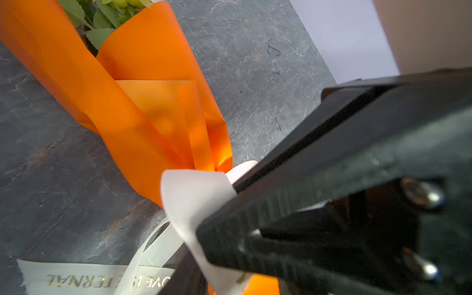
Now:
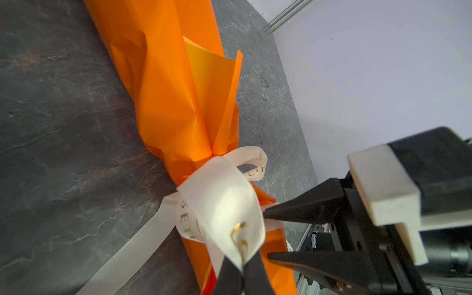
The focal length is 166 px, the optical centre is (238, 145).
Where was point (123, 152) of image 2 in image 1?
[132, 199]
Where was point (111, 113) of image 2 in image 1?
[113, 169]
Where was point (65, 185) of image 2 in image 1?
[93, 244]
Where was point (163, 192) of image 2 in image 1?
hidden
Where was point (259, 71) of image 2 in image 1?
[264, 41]
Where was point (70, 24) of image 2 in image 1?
[59, 106]
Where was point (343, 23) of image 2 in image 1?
out of view
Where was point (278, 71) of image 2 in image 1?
[292, 26]
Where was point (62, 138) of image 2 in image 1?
[81, 207]
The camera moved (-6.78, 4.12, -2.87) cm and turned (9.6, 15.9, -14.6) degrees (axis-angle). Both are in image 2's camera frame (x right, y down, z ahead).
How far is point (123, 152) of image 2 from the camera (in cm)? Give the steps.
Same point in image 1: (132, 199)
Lens distortion: small
Without the rotation = (132, 199) rotated by (-9.6, -15.9, 14.6) degrees = (19, 206)
Shift in x = 19 − 123 = -104 px
Pixels from centre = 19 − 238 = -219 px
Depth = (focal length × move right − pixels from centre × move ahead) / shift = (166 × (-6.78) − (-219) × (-2.87)) / (-104) = (-1125.48 − 628.53) / (-104) = -1754.01 / (-104) = 16.9 cm
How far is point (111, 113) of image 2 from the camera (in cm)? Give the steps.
Same point in image 1: (113, 169)
Lens distortion: small
Without the rotation = (113, 169) rotated by (-9.6, -15.9, 14.6) degrees = (6, 159)
Shift in x = 6 − 111 = -105 px
Pixels from centre = 6 − 238 = -232 px
Depth = (focal length × move right − pixels from centre × move ahead) / shift = (166 × (-6.78) − (-232) × (-2.87)) / (-105) = (-1125.48 − 665.84) / (-105) = -1791.32 / (-105) = 17.1 cm
